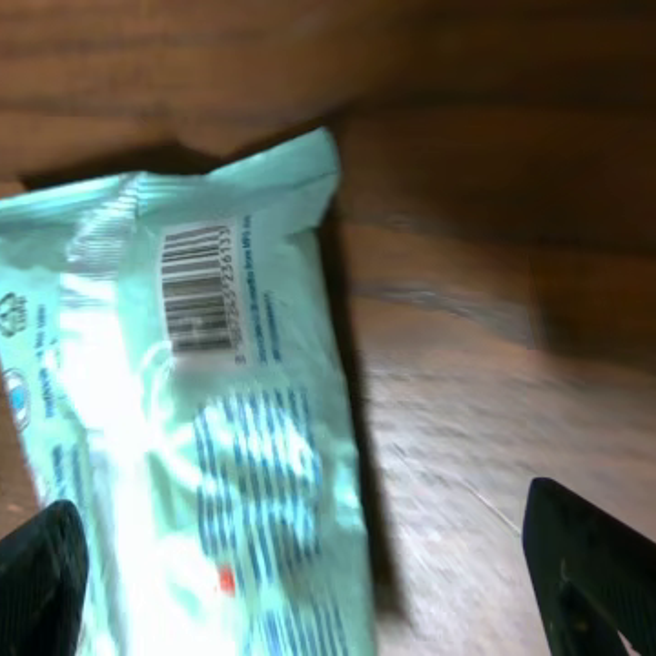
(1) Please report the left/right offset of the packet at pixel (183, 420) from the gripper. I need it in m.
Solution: 0.02 left
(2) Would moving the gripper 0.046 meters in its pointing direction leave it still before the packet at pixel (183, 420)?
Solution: no
